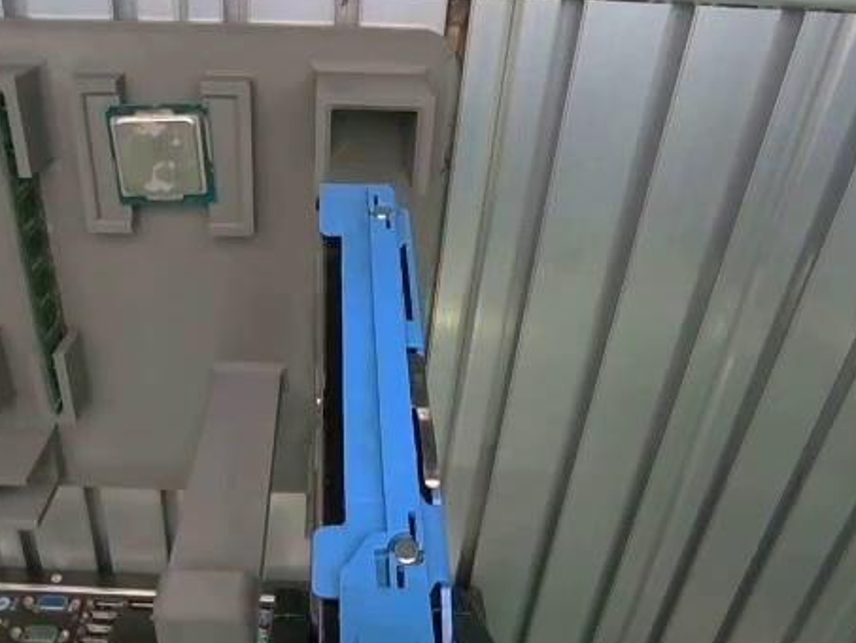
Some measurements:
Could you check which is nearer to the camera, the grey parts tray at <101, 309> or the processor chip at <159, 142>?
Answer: The processor chip is closer to the camera.
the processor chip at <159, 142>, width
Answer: I'd put it at 34 millimetres.
